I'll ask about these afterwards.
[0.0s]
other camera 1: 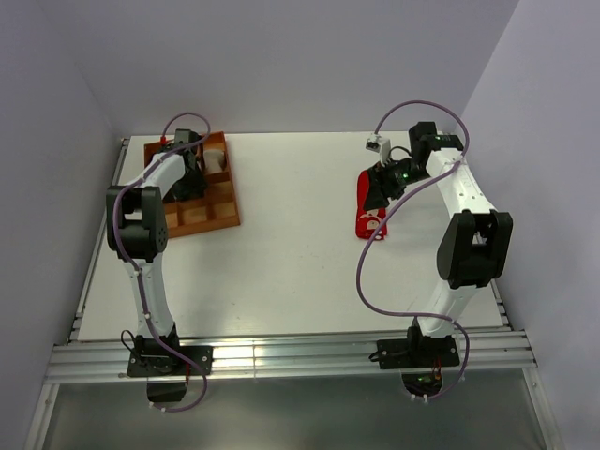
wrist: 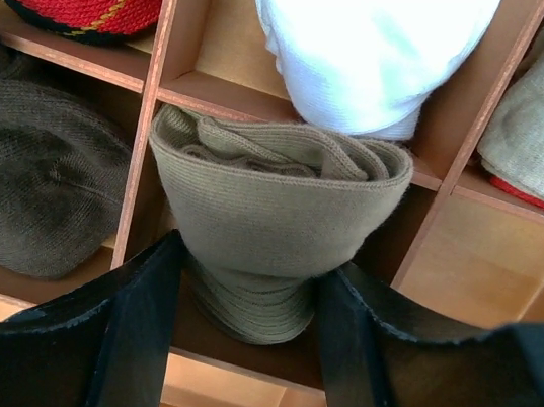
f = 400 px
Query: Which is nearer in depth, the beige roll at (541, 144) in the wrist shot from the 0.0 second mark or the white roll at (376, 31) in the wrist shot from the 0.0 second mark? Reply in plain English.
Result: The white roll.
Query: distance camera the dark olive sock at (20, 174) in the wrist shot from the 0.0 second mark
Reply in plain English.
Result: Looks like 0.126m.
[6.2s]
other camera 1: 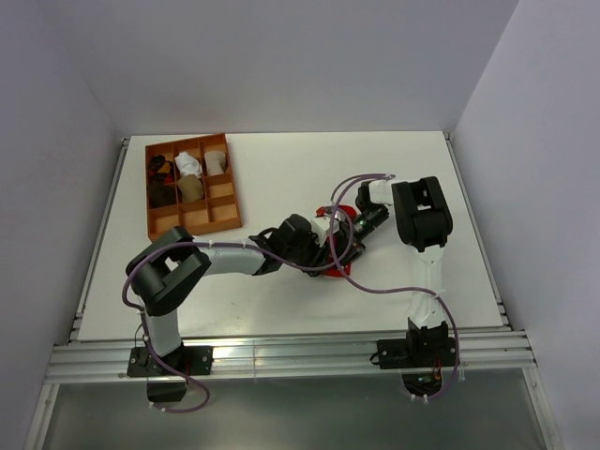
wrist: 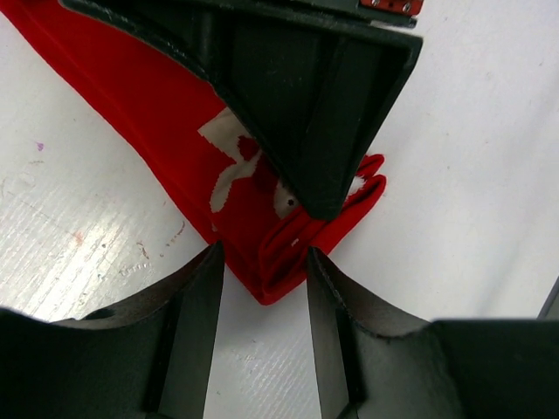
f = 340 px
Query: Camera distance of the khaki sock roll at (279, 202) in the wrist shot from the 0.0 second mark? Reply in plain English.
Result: Approximately 0.089m.
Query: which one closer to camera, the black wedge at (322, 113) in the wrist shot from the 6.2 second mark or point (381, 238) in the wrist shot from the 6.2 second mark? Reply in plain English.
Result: The nearer one is the black wedge at (322, 113) in the wrist shot from the 6.2 second mark.
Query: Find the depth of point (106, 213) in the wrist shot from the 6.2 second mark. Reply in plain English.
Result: Estimated at 0.150m.
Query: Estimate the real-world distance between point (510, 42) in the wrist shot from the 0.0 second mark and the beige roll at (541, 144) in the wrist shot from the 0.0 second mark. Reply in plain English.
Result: Roughly 0.034m in a straight line.
